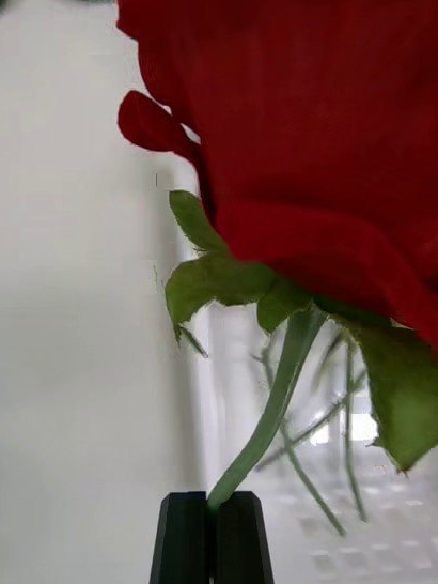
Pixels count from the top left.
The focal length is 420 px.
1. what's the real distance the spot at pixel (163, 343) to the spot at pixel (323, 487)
About 19.6 centimeters
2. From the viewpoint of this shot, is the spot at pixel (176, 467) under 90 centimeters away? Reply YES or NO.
YES
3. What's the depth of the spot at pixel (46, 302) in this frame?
About 33.2 centimeters
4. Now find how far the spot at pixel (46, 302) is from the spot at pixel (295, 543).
About 28.6 centimeters
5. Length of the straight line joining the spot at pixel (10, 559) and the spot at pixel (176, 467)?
About 18.1 centimeters
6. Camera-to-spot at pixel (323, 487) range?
About 38.0 centimeters
